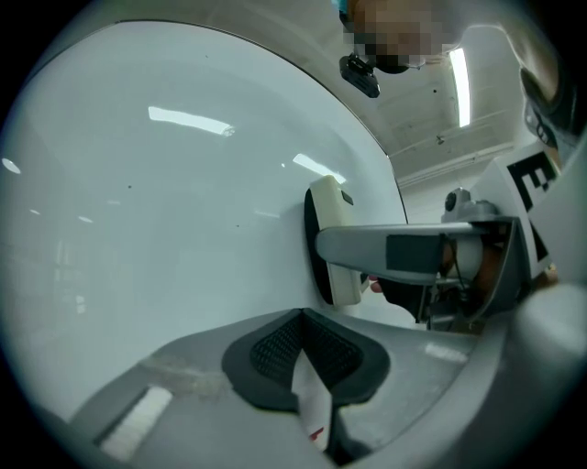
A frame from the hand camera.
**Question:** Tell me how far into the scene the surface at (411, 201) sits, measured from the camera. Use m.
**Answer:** 2.673 metres

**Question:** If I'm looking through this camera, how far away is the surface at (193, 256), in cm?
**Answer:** 8.5 centimetres

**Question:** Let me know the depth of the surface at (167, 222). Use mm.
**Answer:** 77 millimetres

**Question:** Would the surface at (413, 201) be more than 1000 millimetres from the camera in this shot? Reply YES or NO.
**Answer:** YES

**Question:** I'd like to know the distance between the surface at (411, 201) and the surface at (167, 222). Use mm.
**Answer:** 3911 millimetres

